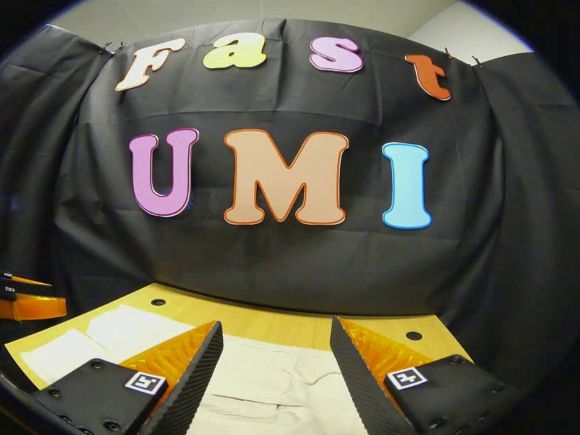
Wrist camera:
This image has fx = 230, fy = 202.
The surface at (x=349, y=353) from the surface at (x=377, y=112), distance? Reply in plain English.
I'd say 747 millimetres.
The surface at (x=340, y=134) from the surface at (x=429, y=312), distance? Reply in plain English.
I'd say 772 millimetres.
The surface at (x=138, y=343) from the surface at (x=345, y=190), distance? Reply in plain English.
I'd say 746 millimetres.
